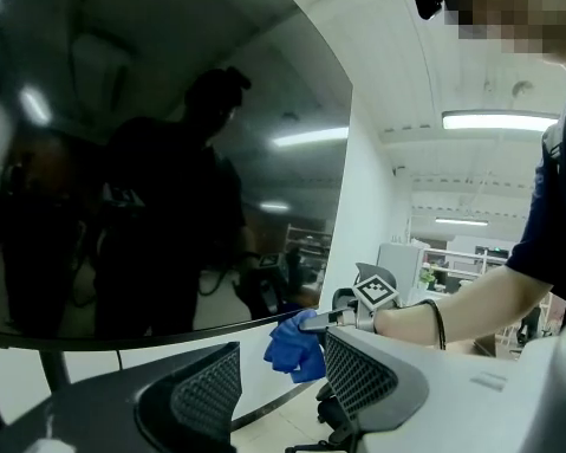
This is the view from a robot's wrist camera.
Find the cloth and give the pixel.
(297, 349)

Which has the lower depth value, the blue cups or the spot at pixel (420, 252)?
Not in this picture.

